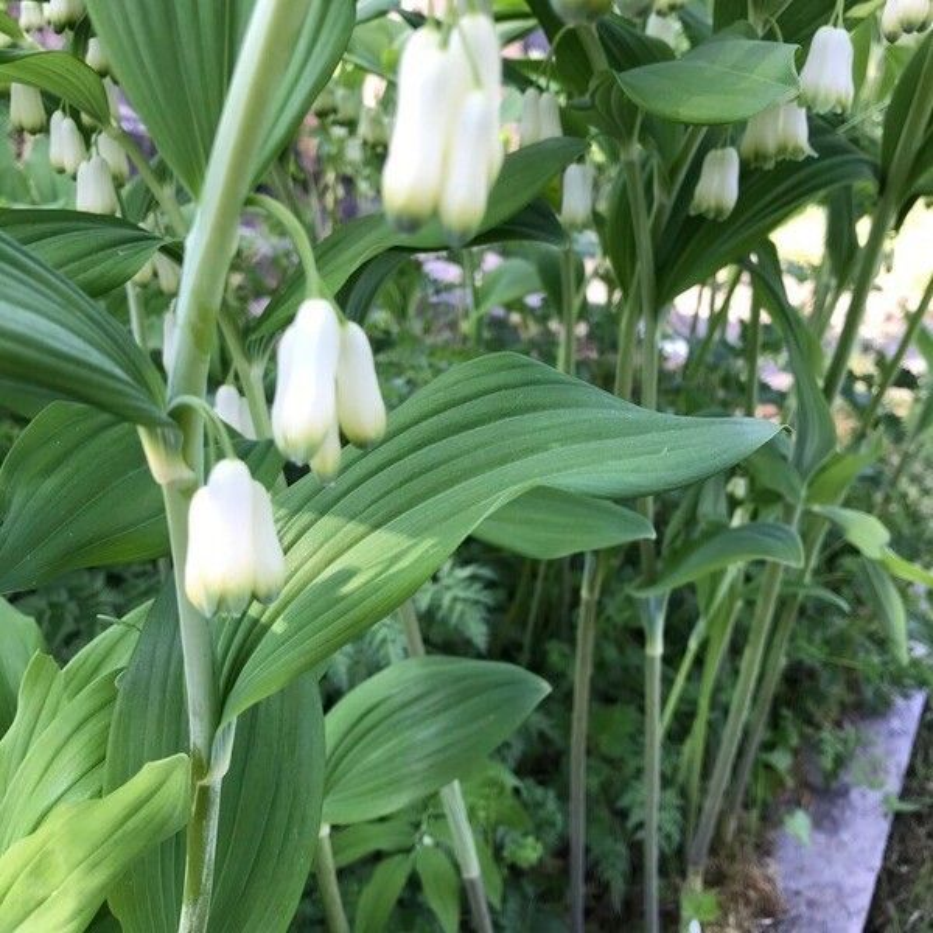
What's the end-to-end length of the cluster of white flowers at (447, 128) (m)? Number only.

0.029

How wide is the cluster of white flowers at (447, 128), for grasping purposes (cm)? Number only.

1.4

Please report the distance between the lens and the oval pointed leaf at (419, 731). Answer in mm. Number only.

343

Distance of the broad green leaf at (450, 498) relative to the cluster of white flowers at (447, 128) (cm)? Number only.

6.9

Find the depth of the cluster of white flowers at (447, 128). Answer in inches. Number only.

7.9

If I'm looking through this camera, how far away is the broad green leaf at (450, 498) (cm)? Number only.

24.9

